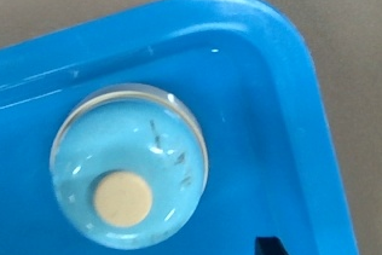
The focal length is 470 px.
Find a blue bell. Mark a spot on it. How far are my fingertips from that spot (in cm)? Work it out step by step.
Where the fingertips would meet: at (117, 247), depth: about 16.4 cm
Blue bell: at (127, 166), depth: about 16.3 cm
Forward = object depth - fingertip depth = 16.3 - 16.4 = -0.1 cm
Right of the fingertips: about 0.4 cm
Down from the fingertips: about -2.9 cm
Total distance = sqrt(forward^2 + right^2 + down^2) = sqrt((-0.1)^2 + 0.4^2 + (-2.9)^2) = 2.9 cm
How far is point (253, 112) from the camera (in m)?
0.191
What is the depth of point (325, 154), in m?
0.163
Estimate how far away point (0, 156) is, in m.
0.204
